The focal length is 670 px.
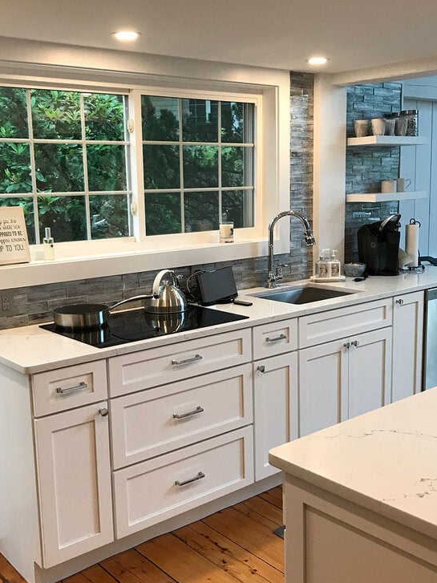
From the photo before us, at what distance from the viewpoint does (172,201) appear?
3566 millimetres

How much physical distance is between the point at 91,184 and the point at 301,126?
141cm

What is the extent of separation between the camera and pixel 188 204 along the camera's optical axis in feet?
11.9

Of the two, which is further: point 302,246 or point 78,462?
point 302,246

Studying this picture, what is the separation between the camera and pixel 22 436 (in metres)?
2.42

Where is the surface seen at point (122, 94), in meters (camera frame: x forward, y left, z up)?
(3.31, 0.48, 0.98)

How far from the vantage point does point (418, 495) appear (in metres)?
1.26

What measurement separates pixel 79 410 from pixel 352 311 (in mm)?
1620

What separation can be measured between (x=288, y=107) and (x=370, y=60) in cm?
53

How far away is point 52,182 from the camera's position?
10.2 ft

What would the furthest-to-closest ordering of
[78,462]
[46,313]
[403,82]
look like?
[403,82]
[46,313]
[78,462]

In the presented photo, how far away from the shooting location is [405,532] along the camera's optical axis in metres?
1.24

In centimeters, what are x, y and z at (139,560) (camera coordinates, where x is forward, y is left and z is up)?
(270, 32, -109)

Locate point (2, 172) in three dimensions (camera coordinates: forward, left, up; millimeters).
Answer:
(2970, 963, 533)

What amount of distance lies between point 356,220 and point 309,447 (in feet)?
10.0

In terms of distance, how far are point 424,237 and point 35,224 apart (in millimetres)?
3186

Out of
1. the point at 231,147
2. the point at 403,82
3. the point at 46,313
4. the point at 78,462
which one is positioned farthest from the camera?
the point at 403,82

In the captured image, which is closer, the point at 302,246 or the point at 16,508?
the point at 16,508

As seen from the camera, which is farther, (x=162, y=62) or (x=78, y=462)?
(x=162, y=62)

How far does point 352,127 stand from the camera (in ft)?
14.0

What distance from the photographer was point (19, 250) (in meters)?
2.96

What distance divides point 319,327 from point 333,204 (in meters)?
1.13

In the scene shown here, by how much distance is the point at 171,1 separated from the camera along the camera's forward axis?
2.30m
